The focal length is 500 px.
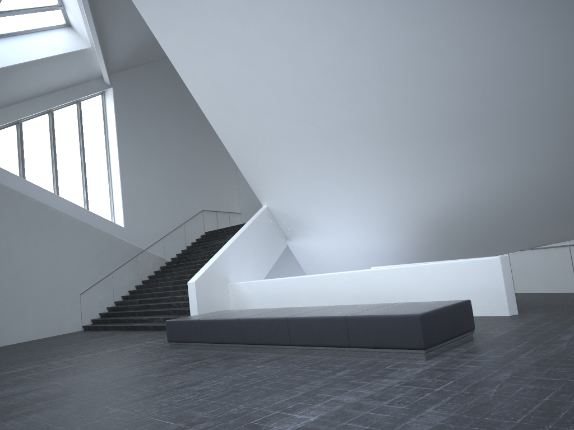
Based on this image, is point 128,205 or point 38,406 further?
point 128,205

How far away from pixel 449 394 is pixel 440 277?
563cm

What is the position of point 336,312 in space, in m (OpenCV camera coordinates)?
(0.75, 1.48, 7.54)

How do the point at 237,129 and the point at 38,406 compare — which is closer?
the point at 38,406

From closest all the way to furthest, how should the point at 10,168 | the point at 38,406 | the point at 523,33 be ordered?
1. the point at 38,406
2. the point at 523,33
3. the point at 10,168

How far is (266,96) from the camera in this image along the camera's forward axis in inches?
510

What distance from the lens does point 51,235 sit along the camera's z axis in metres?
17.0

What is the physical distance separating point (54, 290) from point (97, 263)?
6.69 ft

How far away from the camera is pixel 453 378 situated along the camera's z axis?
513 cm

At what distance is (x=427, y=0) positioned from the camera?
27.6 ft

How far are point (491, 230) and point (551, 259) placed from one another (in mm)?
1509

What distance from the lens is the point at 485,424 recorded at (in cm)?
369

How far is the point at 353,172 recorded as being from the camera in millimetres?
13765

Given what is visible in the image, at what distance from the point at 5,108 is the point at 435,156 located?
13655 mm

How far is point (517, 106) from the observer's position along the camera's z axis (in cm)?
925

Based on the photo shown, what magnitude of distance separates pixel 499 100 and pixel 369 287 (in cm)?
471

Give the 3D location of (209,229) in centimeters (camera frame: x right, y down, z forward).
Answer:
(-386, 74, 2488)

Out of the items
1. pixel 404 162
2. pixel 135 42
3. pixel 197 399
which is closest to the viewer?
pixel 197 399

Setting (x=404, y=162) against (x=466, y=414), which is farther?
(x=404, y=162)

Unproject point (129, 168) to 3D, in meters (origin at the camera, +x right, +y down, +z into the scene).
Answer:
(-6.55, -1.93, 20.70)

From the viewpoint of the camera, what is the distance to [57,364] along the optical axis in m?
9.65

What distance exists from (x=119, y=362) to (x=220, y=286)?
5.44 metres

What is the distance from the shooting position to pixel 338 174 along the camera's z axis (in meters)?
14.3
